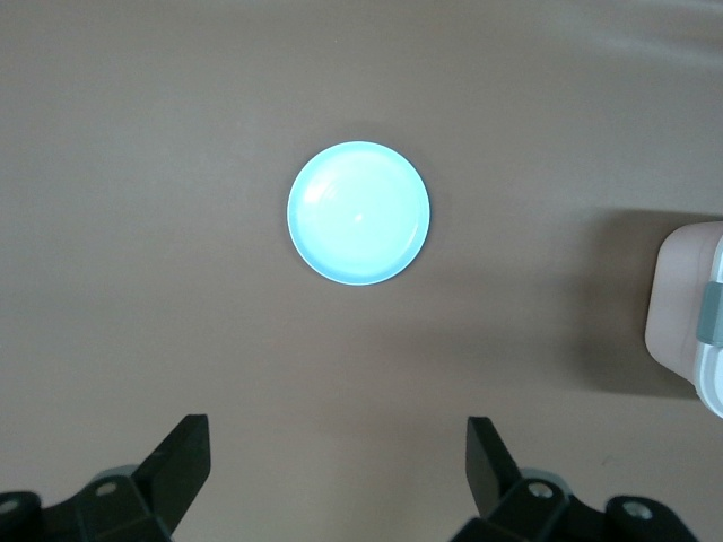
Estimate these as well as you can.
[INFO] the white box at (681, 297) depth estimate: 51.5 cm
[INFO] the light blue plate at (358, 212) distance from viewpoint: 58.3 cm
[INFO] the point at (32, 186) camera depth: 58.8 cm
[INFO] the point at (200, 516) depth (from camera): 64.8 cm
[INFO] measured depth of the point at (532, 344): 61.1 cm
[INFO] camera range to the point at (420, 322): 60.8 cm
